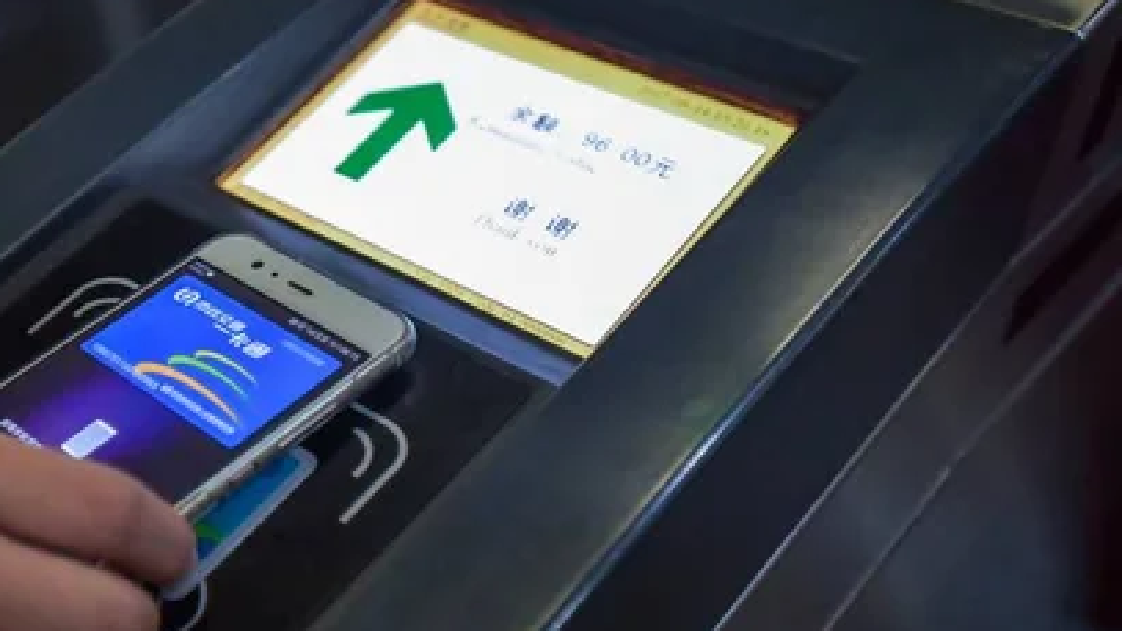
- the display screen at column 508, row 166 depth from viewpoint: 616 millimetres.
